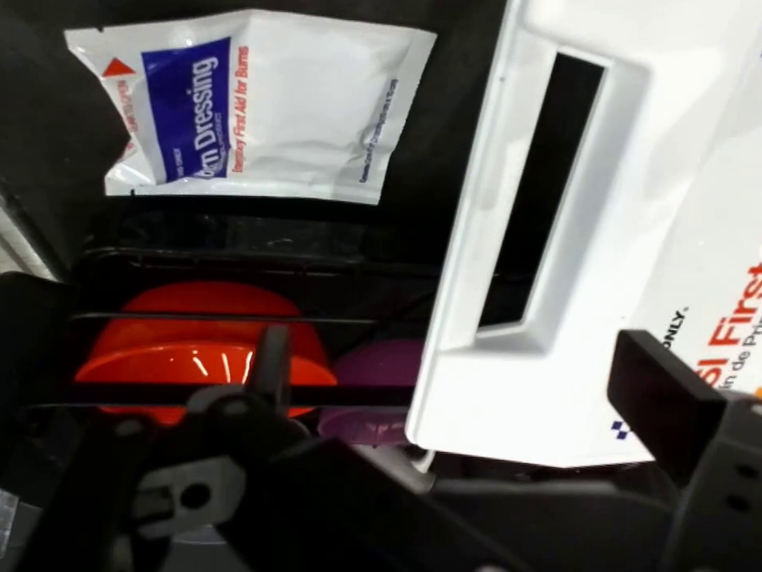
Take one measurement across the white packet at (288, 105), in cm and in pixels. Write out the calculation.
Actual size ≈ 12.5 cm
Endpoints: (112, 99), (408, 110)
Apparent size = sqrt((408 - 112)^2 + (110 - 99)^2) = 296 px
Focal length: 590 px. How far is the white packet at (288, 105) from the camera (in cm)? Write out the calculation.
Distance from the camera = focal length * actual size / apparent size = 590 * 12.5 / 296 = 24.9 cm
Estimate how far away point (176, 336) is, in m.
0.267
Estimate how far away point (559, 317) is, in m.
0.221
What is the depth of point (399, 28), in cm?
23.0
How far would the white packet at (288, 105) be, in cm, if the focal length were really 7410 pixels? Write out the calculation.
Distance from the camera = focal length * actual size / apparent size = 7410 * 12.5 / 296 = 312.9 cm
